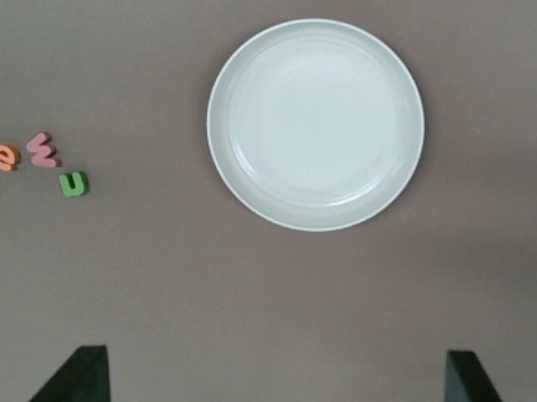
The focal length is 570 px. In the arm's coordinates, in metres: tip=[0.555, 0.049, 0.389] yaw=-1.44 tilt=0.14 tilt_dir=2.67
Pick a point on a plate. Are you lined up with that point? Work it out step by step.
Plate: at (314, 107)
Going straight down, the gripper lands at: (337, 123)
Offset right in the image ≈ -0.021 m
Offset up in the image ≈ 0.016 m
Image right, in the arm's axes = (cos(yaw), sin(yaw)) = (cos(-1.44), sin(-1.44)) = (0.130, -0.991)
Image up, in the arm's axes = (-sin(yaw), cos(yaw)) = (0.991, 0.130)
Move = offset right * image right + offset up * image up = -0.021 * (0.130, -0.991) + 0.016 * (0.991, 0.130) = (0.013, 0.023) m
Goal = tip + move = (0.555, 0.049) + (0.013, 0.023) = (0.568, 0.072) m
Length of the move = sqrt(0.013^2 + 0.023^2) = 0.026 m
Lined up (within 0.02 m)? 0.026 >= 0.02, so no
